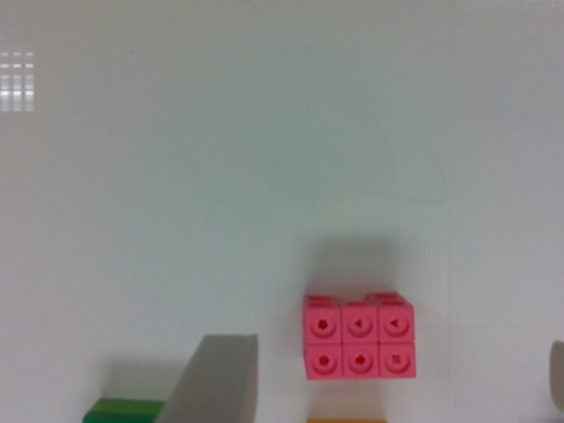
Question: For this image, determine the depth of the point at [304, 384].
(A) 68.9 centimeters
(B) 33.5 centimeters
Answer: B

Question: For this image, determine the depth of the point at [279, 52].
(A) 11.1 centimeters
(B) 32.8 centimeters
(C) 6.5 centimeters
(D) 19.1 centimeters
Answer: B

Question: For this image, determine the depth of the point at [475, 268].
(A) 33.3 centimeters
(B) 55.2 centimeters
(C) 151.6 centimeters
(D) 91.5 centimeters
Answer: A

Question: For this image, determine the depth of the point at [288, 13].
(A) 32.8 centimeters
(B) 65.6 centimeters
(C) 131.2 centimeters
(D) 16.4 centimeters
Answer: A

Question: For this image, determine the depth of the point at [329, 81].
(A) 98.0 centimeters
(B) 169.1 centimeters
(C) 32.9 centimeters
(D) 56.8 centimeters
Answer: C

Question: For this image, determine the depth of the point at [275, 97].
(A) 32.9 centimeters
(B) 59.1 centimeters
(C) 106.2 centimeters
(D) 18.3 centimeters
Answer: A

